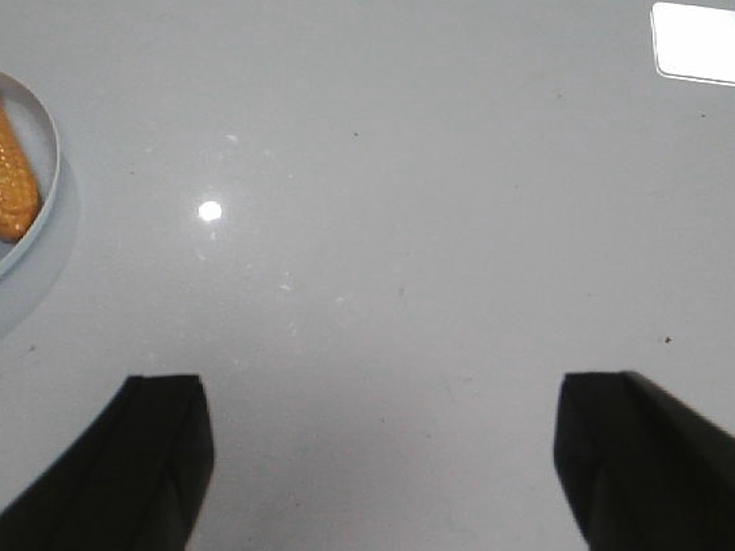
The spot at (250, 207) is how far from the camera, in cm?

40.4 centimeters

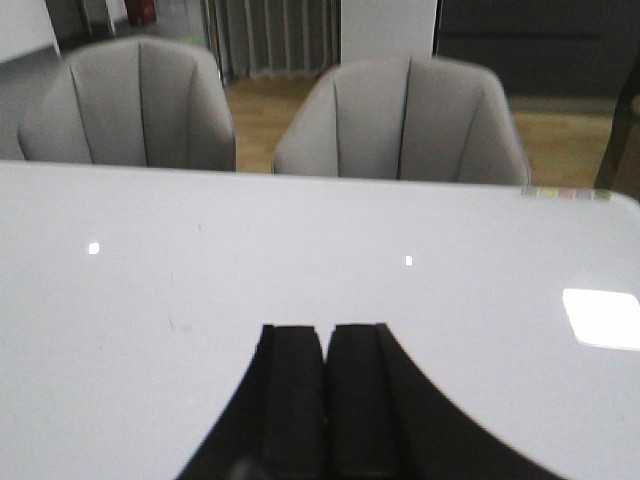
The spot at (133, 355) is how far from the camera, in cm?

54.1 centimeters

